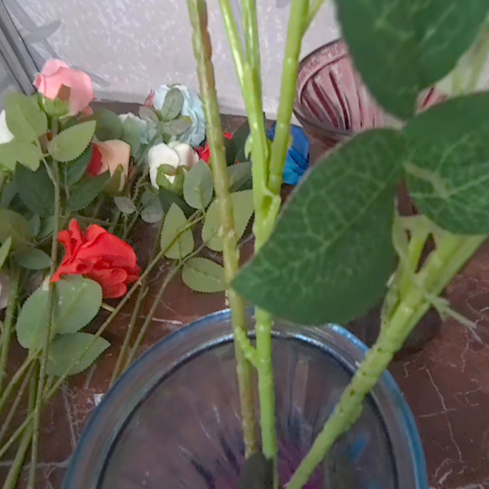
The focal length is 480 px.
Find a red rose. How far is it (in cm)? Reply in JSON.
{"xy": [103, 259], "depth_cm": 40.6}
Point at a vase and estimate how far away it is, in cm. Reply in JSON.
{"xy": [155, 467], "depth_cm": 15.6}
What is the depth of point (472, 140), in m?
0.089
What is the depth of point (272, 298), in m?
0.077
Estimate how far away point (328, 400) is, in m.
0.157
